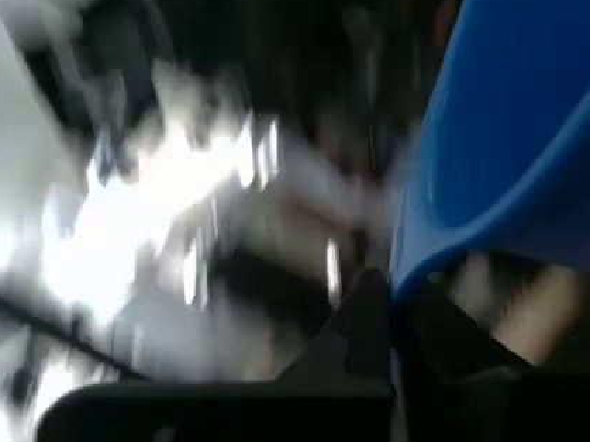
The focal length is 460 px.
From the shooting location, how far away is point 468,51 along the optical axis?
11.9 cm

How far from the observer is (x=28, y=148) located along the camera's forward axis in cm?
223.5

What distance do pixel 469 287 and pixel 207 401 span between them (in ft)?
2.713

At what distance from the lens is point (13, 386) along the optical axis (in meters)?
2.119

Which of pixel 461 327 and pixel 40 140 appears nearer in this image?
pixel 461 327

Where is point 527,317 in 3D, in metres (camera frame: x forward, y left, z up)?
(0.536, -0.286, -0.119)

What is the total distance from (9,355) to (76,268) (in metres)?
0.460

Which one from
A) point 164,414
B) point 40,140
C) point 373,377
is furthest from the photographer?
point 40,140

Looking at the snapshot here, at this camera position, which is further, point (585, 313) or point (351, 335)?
point (585, 313)

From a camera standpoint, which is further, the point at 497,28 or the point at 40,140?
the point at 40,140

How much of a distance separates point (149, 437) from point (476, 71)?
0.118m

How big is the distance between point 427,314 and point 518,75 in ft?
0.267

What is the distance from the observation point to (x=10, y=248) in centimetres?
223.2

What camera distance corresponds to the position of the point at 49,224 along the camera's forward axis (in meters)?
2.228

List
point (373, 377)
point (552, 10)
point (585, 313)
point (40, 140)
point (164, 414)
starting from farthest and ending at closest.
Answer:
point (40, 140), point (585, 313), point (552, 10), point (373, 377), point (164, 414)

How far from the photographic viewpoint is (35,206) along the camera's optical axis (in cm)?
223.4

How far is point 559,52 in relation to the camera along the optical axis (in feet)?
0.392

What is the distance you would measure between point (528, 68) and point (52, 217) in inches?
95.42

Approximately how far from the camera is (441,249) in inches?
2.94

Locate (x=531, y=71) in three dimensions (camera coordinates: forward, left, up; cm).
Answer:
(12.0, -6.6, 4.2)

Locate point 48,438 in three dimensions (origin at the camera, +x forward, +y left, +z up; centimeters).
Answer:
(3.6, 1.9, -1.7)

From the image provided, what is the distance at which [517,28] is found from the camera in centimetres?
11.9
